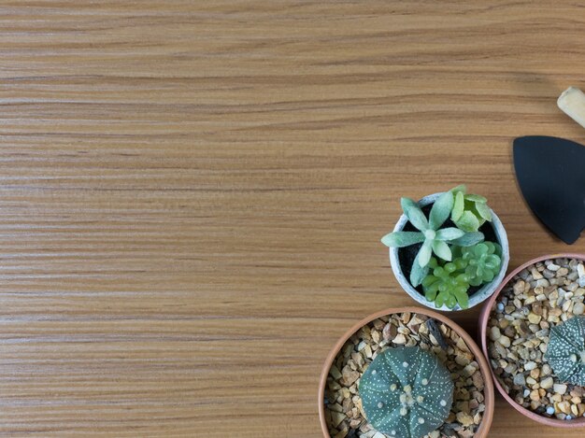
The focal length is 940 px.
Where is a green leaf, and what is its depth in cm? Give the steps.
Position in the image: (403, 239)
Endpoints: (382, 241), (423, 236)
Span in pixels = √((423 − 382)² + (241 − 236)²) = 41 px
Physical span ≈ 2.2 cm
Depth = focal length × physical span ÷ span in pixels = 940 × 2.2 ÷ 41 = 50.4 cm
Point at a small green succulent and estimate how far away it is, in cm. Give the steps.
Position in the image: (430, 234)
Endpoints: (410, 270), (453, 202)
Span in pixels = √((453 − 410)² + (270 − 202)²) = 80 px
Physical span ≈ 4.2 cm
Depth = focal length × physical span ÷ span in pixels = 940 × 4.2 ÷ 80 = 49.4 cm
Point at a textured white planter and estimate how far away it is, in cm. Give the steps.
Position in the image: (478, 293)
Endpoints: (390, 263), (508, 261)
Span in pixels = √((508 − 390)² + (263 − 261)²) = 118 px
Physical span ≈ 6.5 cm
Depth = focal length × physical span ÷ span in pixels = 940 × 6.5 ÷ 118 = 51.8 cm
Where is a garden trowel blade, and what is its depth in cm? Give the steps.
Position in the image: (553, 182)
Endpoints: (535, 135), (574, 242)
Span in pixels = √((574 − 535)² + (242 − 135)²) = 114 px
Physical span ≈ 6.5 cm
Depth = focal length × physical span ÷ span in pixels = 940 × 6.5 ÷ 114 = 53.6 cm
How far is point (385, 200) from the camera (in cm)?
54.5
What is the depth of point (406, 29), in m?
0.554
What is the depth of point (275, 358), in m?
0.537
